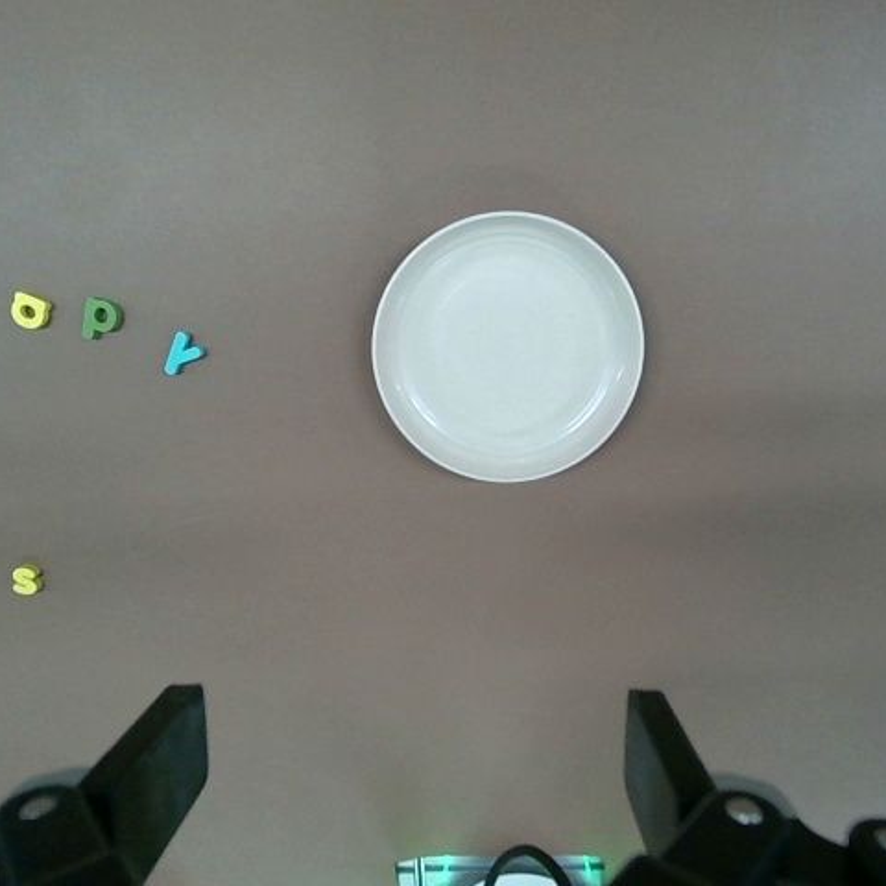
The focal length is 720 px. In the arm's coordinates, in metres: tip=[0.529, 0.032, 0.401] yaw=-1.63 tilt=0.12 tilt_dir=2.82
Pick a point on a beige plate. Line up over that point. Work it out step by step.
Beige plate: pixel (508, 346)
Where the gripper would land: (467, 402)
Gap right in the image ≈ 0.032 m
Gap up in the image ≈ 0.043 m
Image right, in the arm's axes = (cos(yaw), sin(yaw)) = (cos(-1.63), sin(-1.63)) = (-0.059, -0.998)
Image up, in the arm's axes = (-sin(yaw), cos(yaw)) = (0.998, -0.059)
Move = gap right · image right + gap up · image up = 0.032 · (-0.059, -0.998) + 0.043 · (0.998, -0.059) = (0.041, -0.034) m
New position = tip + move = (0.529, 0.032) + (0.041, -0.034) = (0.570, -0.002) m
Length of the move = √(0.041² + (-0.034)²) = 0.053 m
Lined up to begin with (within 0.02 m)? 0.053 ≥ 0.02, so no
